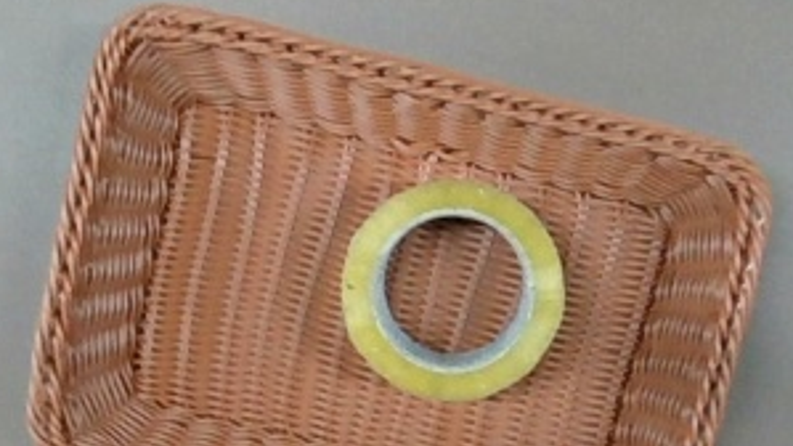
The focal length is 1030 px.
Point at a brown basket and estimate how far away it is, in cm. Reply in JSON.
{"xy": [205, 380], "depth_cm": 58.3}
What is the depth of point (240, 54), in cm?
51.8
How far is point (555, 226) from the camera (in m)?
0.56
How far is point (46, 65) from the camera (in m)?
0.57
